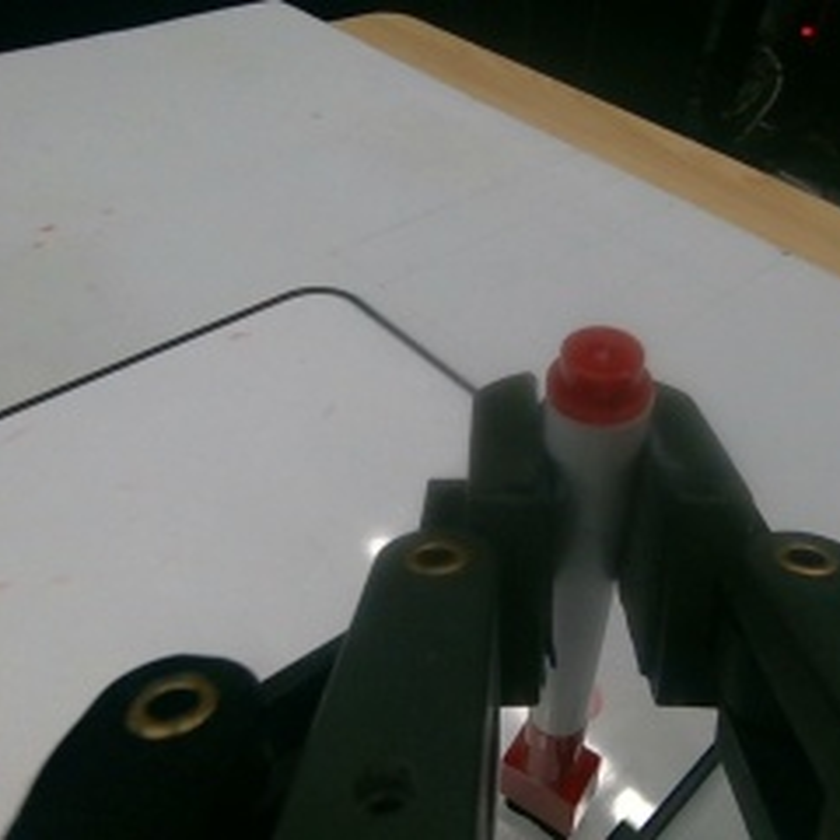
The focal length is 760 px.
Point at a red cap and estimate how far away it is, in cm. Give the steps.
Location: (600, 386)
Edge pixels: (547, 376), (649, 376)
Size in pixels = 649 - 547 = 102 px
Actual size ~ 1.1 cm
Depth = focal length * actual size / size in pixels = 760 * 1.1 / 102 = 8.2 cm
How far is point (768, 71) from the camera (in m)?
1.67
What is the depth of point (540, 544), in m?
0.08
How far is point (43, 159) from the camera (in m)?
0.34
